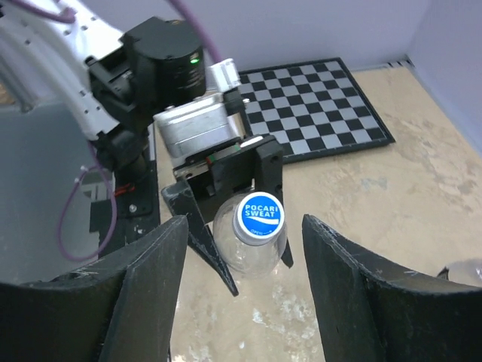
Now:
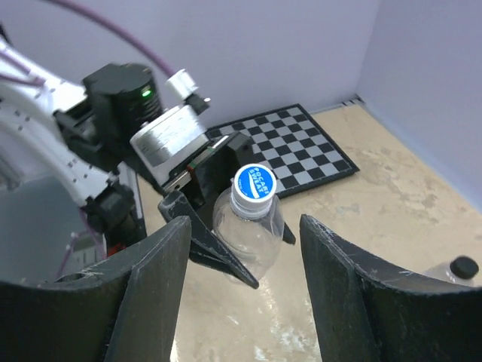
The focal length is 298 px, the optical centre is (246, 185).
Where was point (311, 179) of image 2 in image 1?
[340, 144]
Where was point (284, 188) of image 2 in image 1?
[308, 150]
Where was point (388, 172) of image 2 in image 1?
[427, 148]
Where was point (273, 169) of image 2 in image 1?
[300, 127]
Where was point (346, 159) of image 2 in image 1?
[382, 127]
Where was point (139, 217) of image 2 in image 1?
[152, 159]
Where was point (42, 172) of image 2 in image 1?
[57, 98]
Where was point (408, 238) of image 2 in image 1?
[435, 224]
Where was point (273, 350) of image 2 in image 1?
[272, 315]
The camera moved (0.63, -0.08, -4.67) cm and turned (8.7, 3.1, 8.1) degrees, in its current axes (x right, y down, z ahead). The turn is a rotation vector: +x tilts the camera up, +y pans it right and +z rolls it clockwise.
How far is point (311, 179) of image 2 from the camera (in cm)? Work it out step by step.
Match in image 1: (340, 144)
Lens distortion: small
Corrected for the turn = (340, 144) rotated by (-8.7, -3.1, -8.1) degrees = (318, 178)
Disparity in x = 318 - 311 = 7 px, too small to triangulate
Estimated depth ≈ 70.2 cm
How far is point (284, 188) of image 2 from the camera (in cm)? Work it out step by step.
Match in image 1: (308, 150)
Lens distortion: small
Corrected for the turn = (308, 150) rotated by (-8.7, -3.1, -8.1) degrees = (289, 188)
Disparity in x = 289 - 284 = 5 px, too small to triangulate
Estimated depth ≈ 68.6 cm
